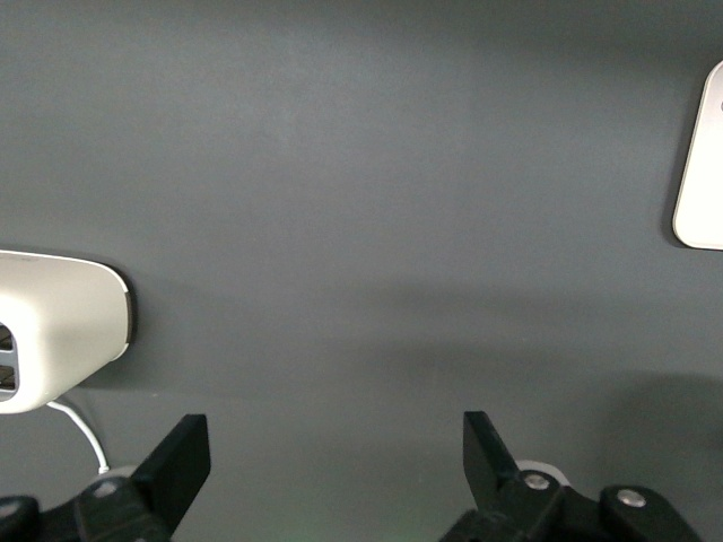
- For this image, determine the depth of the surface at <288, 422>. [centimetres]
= 60.8
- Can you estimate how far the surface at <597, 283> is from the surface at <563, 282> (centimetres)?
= 4.4
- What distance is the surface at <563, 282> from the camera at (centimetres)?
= 55.7
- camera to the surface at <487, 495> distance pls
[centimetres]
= 12.2
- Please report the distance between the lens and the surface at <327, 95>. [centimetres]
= 51.1
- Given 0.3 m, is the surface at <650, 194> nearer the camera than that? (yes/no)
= No
